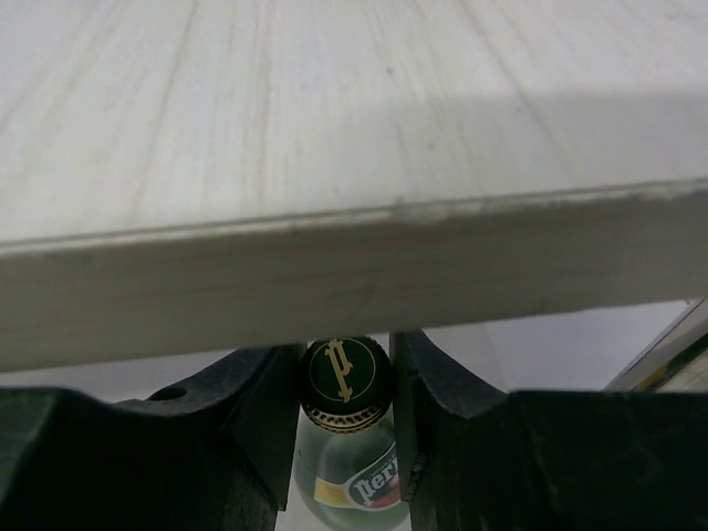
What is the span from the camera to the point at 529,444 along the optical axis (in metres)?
0.03

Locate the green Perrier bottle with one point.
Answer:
(345, 388)

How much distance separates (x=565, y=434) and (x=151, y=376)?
343 millimetres

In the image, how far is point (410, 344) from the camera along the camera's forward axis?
4.12 inches

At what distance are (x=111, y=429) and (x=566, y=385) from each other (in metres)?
0.41

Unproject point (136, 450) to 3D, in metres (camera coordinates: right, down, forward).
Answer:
(-0.017, 0.014, 0.032)

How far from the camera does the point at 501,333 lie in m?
0.41

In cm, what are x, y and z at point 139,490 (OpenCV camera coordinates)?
(-1.6, 1.6, 3.1)

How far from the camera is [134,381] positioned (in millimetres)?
318

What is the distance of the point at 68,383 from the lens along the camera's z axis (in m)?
0.32

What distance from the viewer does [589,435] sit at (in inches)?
1.30

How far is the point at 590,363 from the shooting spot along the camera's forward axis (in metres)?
0.39

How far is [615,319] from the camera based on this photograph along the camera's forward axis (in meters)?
0.42

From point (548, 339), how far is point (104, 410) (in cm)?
42.3
